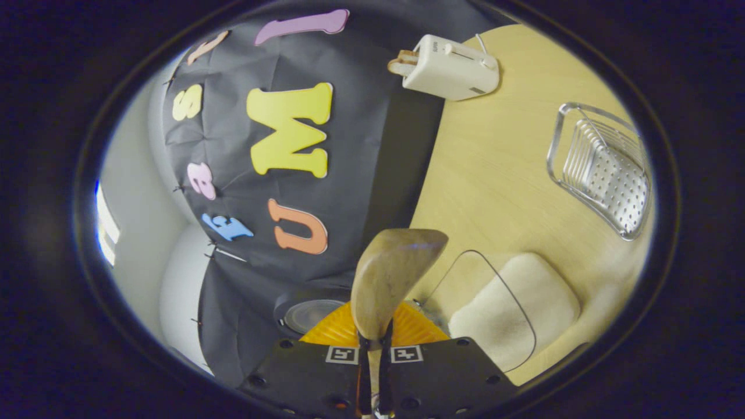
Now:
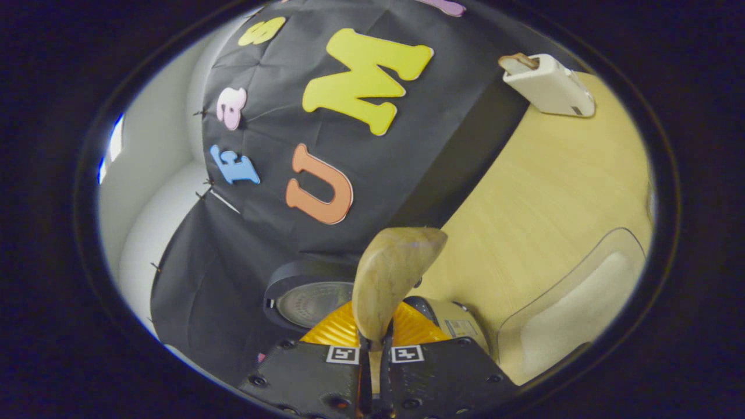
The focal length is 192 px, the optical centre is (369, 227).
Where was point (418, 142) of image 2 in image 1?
[355, 173]
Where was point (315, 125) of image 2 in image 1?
[274, 182]
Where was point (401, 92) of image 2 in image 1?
[323, 135]
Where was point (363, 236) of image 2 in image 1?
[347, 257]
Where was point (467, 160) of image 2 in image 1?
[404, 172]
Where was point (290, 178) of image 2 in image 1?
[274, 227]
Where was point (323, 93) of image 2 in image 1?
[266, 156]
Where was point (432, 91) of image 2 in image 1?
[346, 124]
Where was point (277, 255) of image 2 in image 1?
[289, 288]
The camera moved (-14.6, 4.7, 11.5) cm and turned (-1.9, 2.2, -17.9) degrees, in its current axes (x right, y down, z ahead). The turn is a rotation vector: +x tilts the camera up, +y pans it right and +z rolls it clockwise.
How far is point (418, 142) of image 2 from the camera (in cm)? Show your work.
Match in image 1: (355, 173)
Lens distortion: too large to triangulate
Estimated depth: about 50.1 cm
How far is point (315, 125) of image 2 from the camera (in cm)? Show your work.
Match in image 1: (274, 182)
Lens distortion: too large to triangulate
Estimated depth: about 52.9 cm
